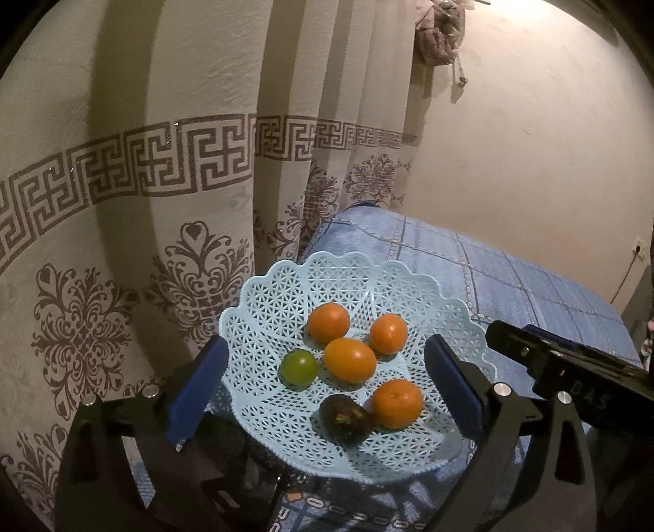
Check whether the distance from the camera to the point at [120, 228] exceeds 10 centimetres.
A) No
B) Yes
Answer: B) Yes
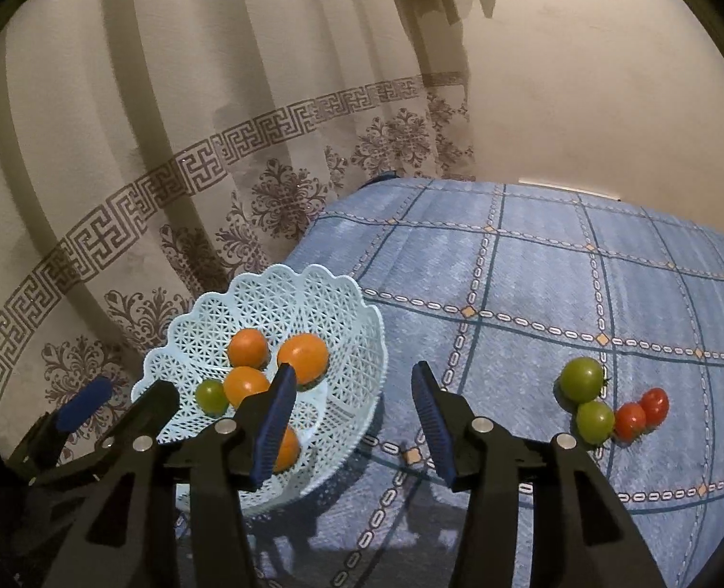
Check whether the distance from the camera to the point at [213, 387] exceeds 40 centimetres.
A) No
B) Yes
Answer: A) No
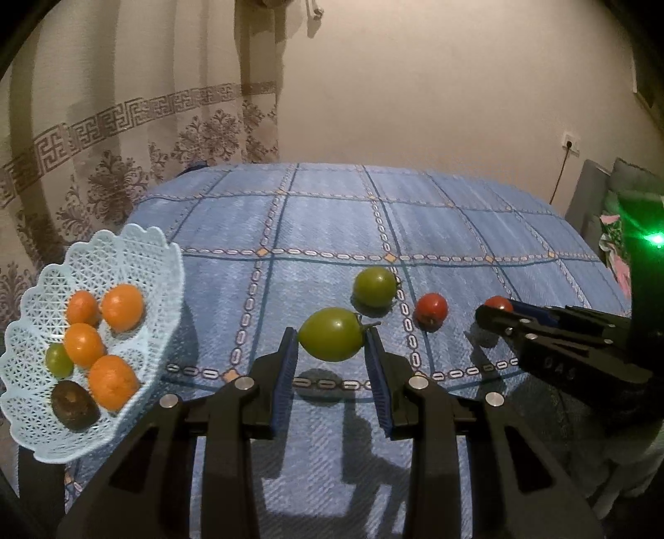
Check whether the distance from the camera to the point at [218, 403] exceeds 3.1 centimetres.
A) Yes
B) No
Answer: A) Yes
